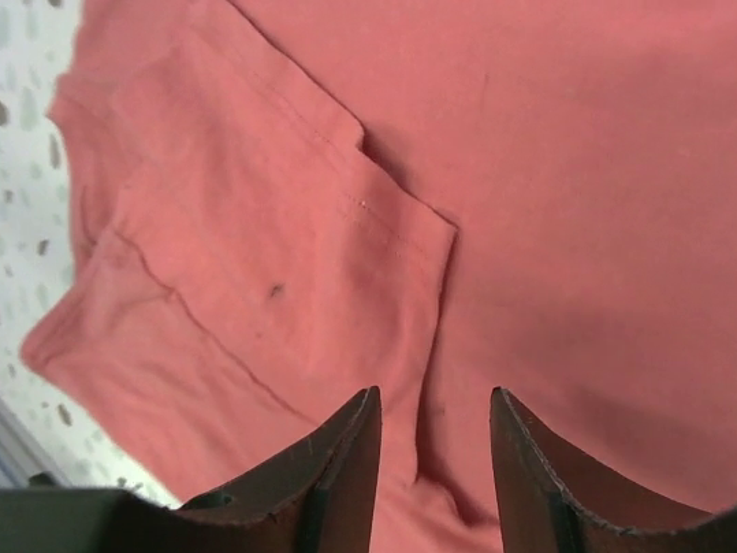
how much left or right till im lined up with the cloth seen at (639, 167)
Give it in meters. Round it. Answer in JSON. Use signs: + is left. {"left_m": -0.06}
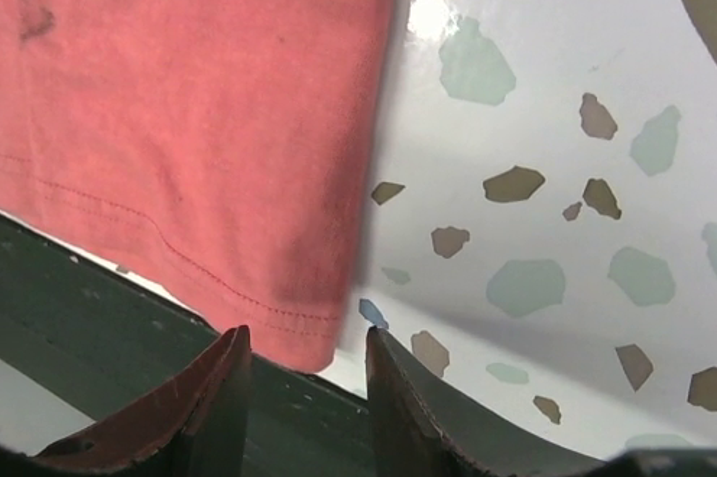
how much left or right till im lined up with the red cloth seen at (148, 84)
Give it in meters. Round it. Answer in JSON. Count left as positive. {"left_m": 0.05}
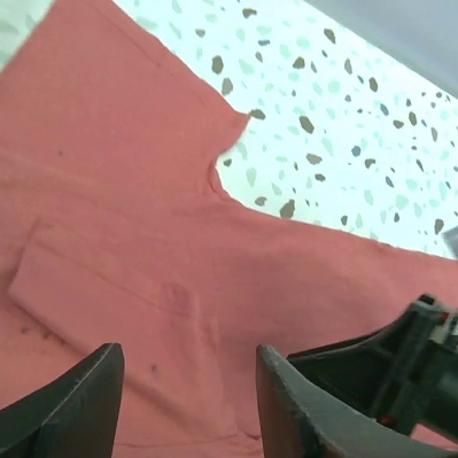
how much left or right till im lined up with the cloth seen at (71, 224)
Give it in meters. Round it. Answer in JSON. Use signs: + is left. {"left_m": 0.10}
